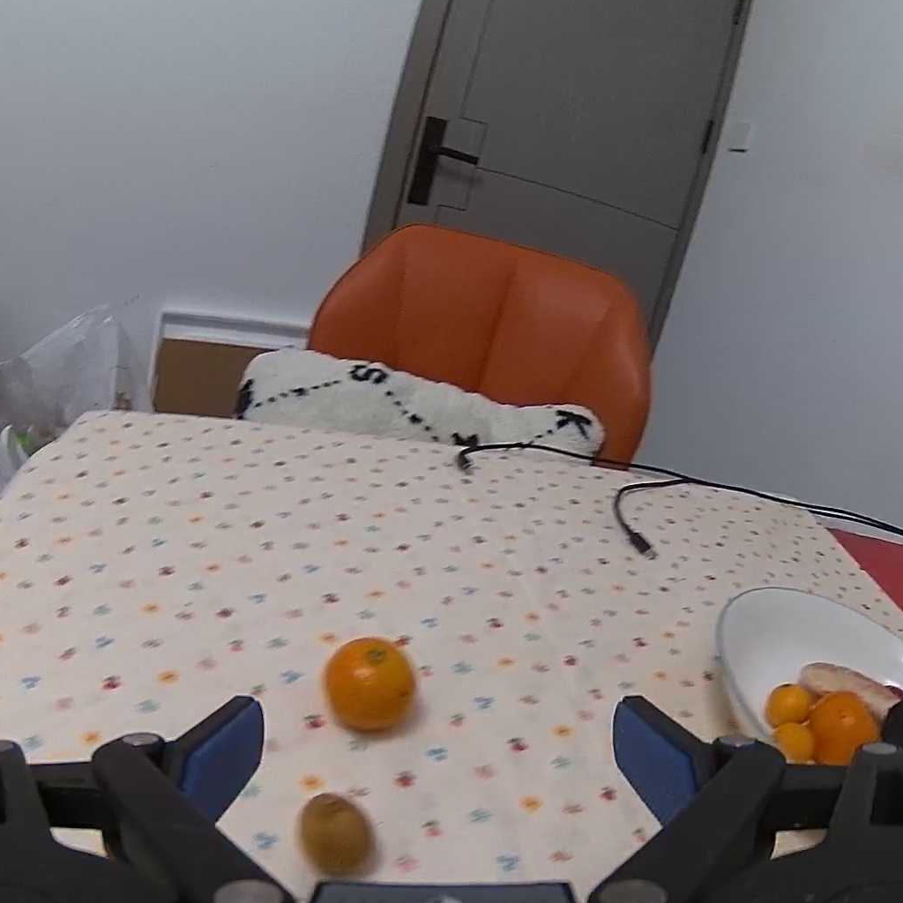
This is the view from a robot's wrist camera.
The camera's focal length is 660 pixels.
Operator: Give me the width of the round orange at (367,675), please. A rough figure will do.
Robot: 0.04 metres.
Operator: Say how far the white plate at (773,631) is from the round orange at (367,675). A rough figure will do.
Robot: 0.26 metres.
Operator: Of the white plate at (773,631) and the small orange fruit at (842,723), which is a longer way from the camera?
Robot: The white plate.
